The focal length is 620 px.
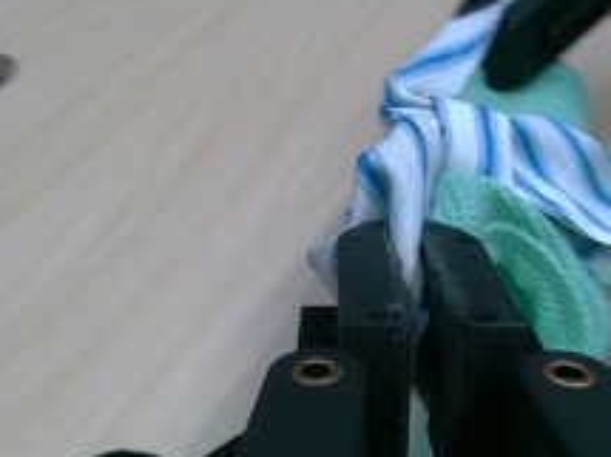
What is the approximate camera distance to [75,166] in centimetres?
31.3

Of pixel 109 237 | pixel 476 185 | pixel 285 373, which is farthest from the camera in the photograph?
pixel 109 237

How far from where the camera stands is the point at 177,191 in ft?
0.960

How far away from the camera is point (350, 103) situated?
1.066 feet

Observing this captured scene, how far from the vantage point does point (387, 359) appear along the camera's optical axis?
74 millimetres

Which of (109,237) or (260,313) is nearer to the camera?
(260,313)

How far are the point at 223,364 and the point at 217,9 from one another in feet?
0.853

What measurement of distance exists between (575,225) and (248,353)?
132mm

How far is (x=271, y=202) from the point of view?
28.2 cm

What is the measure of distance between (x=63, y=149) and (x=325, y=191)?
0.139 metres

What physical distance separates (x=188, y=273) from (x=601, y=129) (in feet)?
0.676

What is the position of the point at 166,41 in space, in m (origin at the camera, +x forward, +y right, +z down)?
(0.383, -0.084, -0.114)

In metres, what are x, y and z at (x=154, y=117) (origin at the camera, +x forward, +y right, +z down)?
(0.332, -0.079, -0.058)

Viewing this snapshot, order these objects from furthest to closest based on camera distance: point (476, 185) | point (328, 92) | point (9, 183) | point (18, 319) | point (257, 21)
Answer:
point (257, 21) → point (328, 92) → point (9, 183) → point (18, 319) → point (476, 185)

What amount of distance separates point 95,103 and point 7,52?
0.091m

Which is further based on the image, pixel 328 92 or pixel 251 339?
pixel 328 92

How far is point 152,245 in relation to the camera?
0.271m

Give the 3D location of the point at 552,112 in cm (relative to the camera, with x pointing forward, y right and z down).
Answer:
(16.9, 7.0, -3.3)

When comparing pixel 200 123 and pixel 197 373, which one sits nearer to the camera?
pixel 197 373

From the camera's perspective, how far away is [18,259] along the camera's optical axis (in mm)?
275

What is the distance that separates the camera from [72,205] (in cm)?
29.4

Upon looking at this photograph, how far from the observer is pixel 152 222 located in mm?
281

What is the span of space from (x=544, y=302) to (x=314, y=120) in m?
0.220
